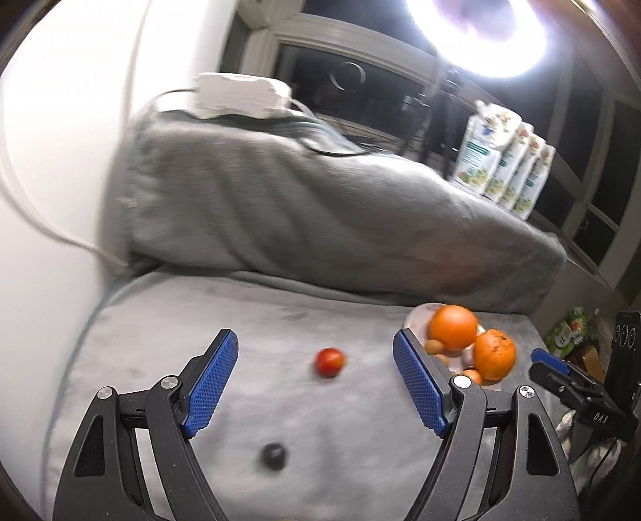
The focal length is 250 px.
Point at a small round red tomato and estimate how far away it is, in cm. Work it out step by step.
Position in the image: (329, 362)
Opposite edges: (313, 363), (346, 363)
Apparent size = 346 - 313 = 33 px
Real size ~ 3.4 cm
Depth = focal length * real size / apparent size = 250 * 3.4 / 33 = 25.8 cm
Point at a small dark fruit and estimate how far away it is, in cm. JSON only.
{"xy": [273, 456], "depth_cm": 15.6}
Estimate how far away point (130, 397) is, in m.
0.060
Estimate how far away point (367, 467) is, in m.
0.171
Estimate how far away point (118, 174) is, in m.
0.215
